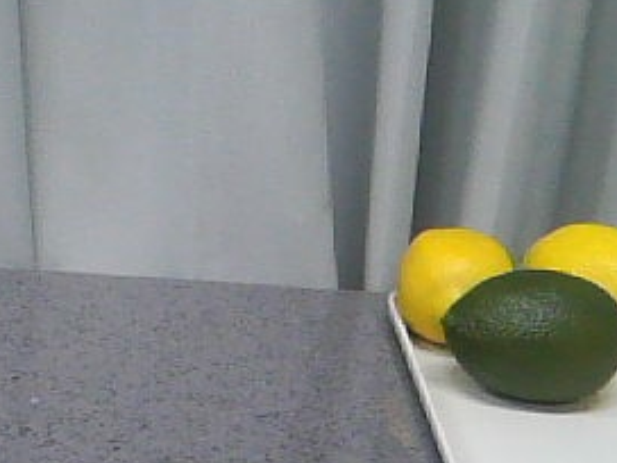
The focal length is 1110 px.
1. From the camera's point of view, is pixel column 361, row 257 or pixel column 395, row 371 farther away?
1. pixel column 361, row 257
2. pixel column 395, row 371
1.
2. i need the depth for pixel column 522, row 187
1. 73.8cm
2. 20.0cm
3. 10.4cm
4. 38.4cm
1.
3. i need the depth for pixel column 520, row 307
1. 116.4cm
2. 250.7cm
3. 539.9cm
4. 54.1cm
4.
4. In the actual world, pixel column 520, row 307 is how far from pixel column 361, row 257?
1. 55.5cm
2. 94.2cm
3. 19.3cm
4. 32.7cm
3.
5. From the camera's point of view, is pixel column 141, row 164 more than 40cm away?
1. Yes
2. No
1.
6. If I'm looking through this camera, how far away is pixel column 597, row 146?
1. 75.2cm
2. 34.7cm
1.
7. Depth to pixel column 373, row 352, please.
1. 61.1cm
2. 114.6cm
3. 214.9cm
1.
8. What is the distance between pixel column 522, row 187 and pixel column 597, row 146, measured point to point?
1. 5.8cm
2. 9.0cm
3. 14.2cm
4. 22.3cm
1.
